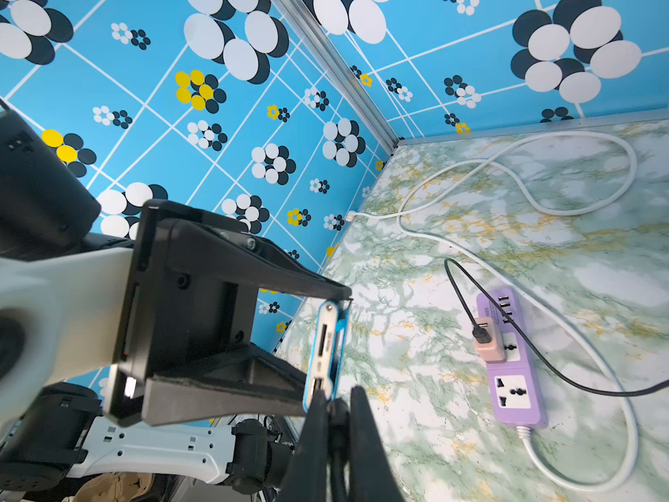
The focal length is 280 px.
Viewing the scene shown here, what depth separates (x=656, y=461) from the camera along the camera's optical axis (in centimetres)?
27.2

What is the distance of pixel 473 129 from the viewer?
0.669 metres

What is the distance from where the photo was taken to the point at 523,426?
0.334m

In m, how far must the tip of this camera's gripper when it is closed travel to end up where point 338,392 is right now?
0.479

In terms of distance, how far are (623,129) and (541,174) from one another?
0.111 m

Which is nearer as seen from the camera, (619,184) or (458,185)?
(619,184)

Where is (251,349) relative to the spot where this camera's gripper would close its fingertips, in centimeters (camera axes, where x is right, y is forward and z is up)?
(-4.8, 7.4, -0.7)

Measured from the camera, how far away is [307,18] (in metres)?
0.662

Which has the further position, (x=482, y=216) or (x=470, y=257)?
(x=482, y=216)

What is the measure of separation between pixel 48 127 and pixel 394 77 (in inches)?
28.39

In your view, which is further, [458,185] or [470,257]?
[458,185]

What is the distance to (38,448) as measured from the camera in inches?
12.10

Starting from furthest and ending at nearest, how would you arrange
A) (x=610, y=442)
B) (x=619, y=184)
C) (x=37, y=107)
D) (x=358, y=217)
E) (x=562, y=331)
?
(x=358, y=217) > (x=37, y=107) > (x=619, y=184) > (x=562, y=331) > (x=610, y=442)

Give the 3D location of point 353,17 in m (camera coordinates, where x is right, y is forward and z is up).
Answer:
(0.042, 0.607, 0.478)

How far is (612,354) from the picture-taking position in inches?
12.84

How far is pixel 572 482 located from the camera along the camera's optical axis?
11.69 inches

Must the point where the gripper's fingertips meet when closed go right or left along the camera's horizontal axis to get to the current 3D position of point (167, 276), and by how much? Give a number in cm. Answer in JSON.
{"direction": "left", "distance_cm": 7.7}

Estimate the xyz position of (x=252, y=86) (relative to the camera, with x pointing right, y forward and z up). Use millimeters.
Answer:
(-195, 657, 367)

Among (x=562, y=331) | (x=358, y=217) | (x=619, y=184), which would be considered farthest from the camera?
(x=358, y=217)

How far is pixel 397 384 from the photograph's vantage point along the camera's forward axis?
18.47 inches

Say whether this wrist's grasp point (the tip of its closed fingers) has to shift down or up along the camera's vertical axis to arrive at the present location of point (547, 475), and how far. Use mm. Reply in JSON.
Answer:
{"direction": "down", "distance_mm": 174}

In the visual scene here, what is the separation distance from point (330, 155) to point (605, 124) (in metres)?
0.561

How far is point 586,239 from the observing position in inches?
15.57

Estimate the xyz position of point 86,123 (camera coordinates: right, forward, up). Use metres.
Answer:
(-0.480, 0.524, 0.230)

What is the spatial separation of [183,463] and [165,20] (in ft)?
2.444

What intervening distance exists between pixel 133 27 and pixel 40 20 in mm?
137

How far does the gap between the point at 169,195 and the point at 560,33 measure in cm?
76.5
